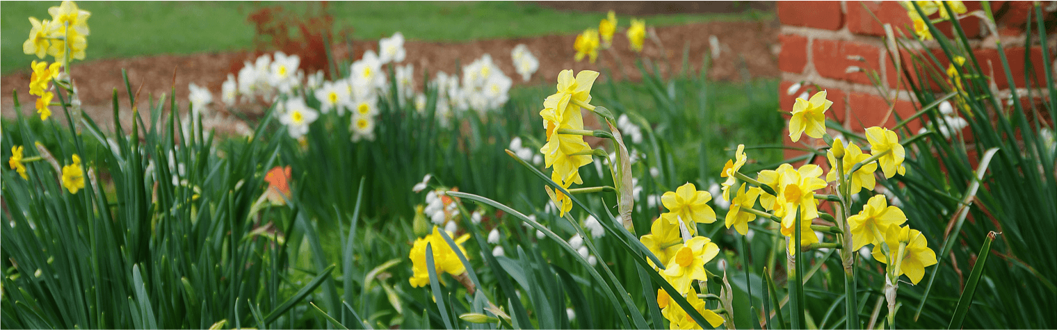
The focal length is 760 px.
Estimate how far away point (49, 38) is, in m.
0.84
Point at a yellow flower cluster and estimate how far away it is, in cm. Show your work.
Position in the image: (567, 144)
Endpoints: (561, 215), (571, 70)
Size in pixels = √((571 - 561)² + (215 - 70)²) = 145 px
Actual size ≈ 9.6 cm
Depth = focal length · actual size / size in pixels = 760 · 9.6 / 145 = 50.3 cm
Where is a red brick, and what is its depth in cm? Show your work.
Position in the image: (841, 60)
Endpoints: (811, 54), (880, 67)
Size in pixels = √((880 - 811)² + (67 - 54)²) = 70 px
Actual size ≈ 12.2 cm
Depth = focal length · actual size / size in pixels = 760 · 12.2 / 70 = 132.5 cm
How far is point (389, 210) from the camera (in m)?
1.64
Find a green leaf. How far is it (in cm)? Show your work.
Position in the image: (299, 295)
Endpoints: (264, 323), (334, 265)
Size in pixels = √((334 - 264)² + (323 - 265)²) = 91 px
Actual size ≈ 8.9 cm
Depth = focal length · actual size / size in pixels = 760 · 8.9 / 91 = 74.3 cm
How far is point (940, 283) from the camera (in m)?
0.83
